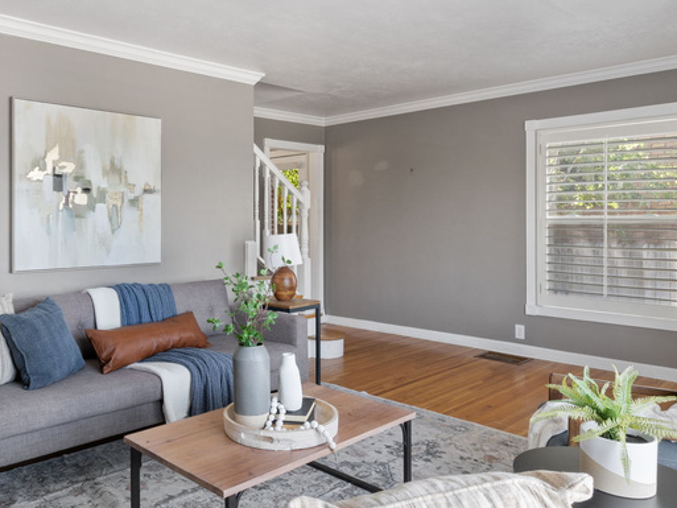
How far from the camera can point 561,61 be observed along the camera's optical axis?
4.86 m

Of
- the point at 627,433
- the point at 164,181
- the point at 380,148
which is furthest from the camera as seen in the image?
the point at 380,148

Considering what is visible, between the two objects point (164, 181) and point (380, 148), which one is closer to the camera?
point (164, 181)

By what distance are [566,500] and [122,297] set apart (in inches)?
126

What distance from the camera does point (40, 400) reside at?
104 inches

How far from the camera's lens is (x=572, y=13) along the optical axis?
3.71 m

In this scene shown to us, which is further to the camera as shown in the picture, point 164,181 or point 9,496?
point 164,181

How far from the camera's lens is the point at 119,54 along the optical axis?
12.8ft

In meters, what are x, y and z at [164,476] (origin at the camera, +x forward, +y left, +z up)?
(2.92, 0.87, -1.09)

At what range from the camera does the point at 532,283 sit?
574 cm

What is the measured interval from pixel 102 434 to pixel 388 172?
14.6 feet

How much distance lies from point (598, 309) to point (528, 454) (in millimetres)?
3812

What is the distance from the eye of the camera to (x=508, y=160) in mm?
5790

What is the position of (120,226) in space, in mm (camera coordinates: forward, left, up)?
(3939, 1495, 190)

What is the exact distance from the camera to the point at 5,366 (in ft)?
9.31

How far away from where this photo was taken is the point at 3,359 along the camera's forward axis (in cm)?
283

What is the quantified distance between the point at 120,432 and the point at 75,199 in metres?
1.56

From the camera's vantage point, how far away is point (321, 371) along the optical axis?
513cm

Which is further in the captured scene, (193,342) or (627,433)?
(193,342)

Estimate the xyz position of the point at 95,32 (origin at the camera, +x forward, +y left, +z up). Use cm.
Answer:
(361, 156, 142)

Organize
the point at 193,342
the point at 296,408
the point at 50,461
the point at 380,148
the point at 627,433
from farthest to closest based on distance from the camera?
the point at 380,148 → the point at 193,342 → the point at 50,461 → the point at 296,408 → the point at 627,433

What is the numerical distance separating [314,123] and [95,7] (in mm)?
3936

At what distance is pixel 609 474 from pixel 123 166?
332cm
